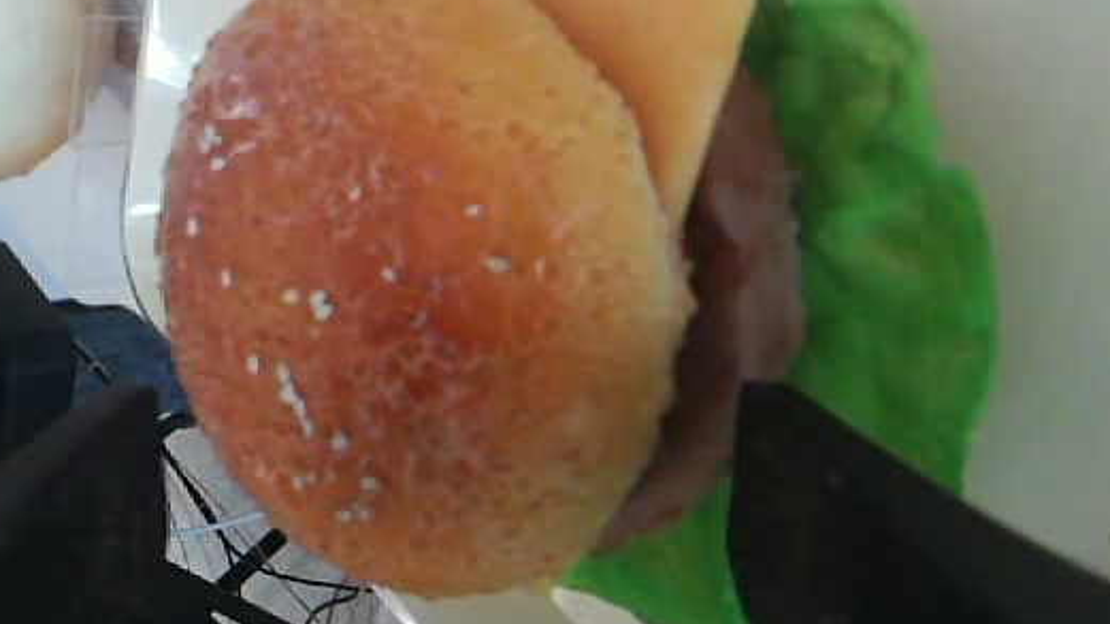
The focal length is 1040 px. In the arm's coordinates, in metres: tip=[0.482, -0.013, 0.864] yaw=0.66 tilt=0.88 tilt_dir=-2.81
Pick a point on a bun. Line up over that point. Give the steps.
Bun: at (431, 305)
Where the gripper would land: (445, 452)
Error right in the image ≈ 0.000 m
Error up in the image ≈ 0.018 m
Image right, in the arm's axes = (cos(yaw), sin(yaw)) = (cos(0.66), sin(0.66)) = (0.790, 0.613)
Image up, in the arm's axes = (-sin(yaw), cos(yaw)) = (-0.613, 0.790)
Move = error right × image right + error up × image up = 0.000 × (0.790, 0.613) + 0.018 × (-0.613, 0.790) = (-0.011, 0.014) m
New position = tip + move = (0.482, -0.013) + (-0.011, 0.014) = (0.471, 0.001) m
Length of the move = √((-0.011)² + 0.014²) = 0.018 m
Lined up before the move (within 0.02 m)? 0.018 < 0.02, so yes
